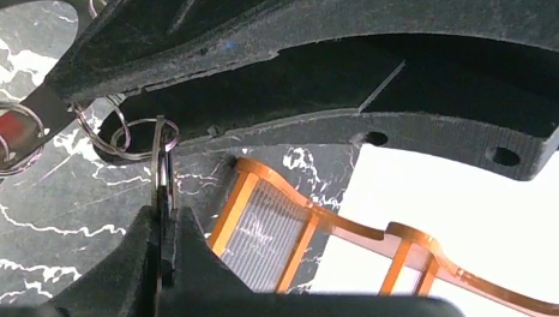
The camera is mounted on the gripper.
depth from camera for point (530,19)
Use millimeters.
103
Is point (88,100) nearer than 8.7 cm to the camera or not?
Nope.
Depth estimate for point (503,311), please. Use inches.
25.8
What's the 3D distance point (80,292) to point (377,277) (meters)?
0.657
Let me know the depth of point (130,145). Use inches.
5.6
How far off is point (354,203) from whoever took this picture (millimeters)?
755
